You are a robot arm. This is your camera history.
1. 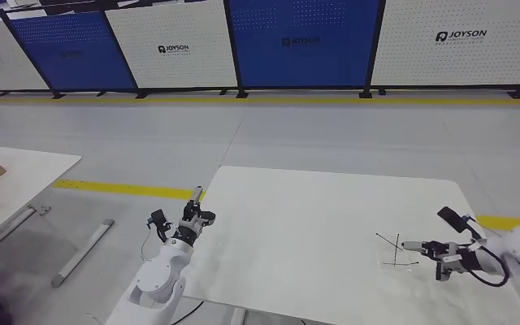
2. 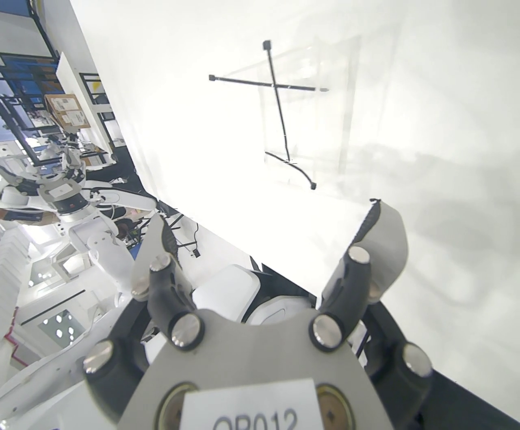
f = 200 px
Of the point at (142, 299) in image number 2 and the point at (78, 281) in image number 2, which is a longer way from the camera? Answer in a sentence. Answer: The more distant is the point at (78, 281) in image number 2.
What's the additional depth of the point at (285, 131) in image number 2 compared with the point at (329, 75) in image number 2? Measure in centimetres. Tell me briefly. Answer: by 4.3 cm
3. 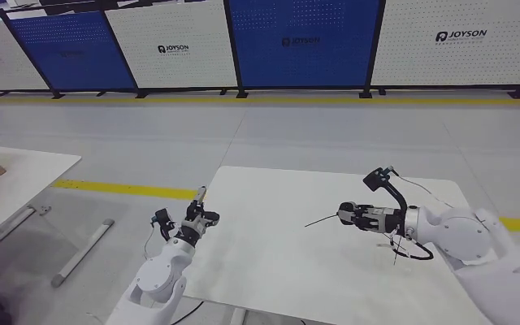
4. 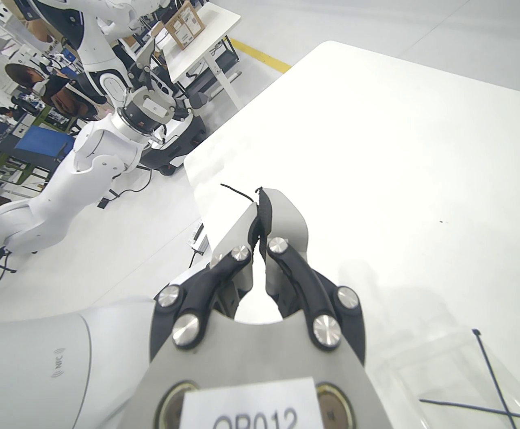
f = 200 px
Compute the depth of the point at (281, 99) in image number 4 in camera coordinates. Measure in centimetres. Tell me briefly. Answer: Depth: 51.6 cm.
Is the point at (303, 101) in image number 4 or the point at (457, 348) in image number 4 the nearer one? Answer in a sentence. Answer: Pretty sure it's the point at (457, 348) in image number 4.
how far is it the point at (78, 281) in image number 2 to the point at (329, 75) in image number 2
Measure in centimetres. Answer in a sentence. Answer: I'd say 675.3 cm.
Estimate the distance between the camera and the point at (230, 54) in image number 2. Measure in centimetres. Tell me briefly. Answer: Roughly 19.7 cm from the viewpoint.
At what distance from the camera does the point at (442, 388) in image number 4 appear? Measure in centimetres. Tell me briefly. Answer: Depth: 20.3 cm.
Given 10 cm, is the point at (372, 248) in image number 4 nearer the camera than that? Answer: no
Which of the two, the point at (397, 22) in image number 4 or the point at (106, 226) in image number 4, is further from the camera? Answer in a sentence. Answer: I think the point at (106, 226) in image number 4.
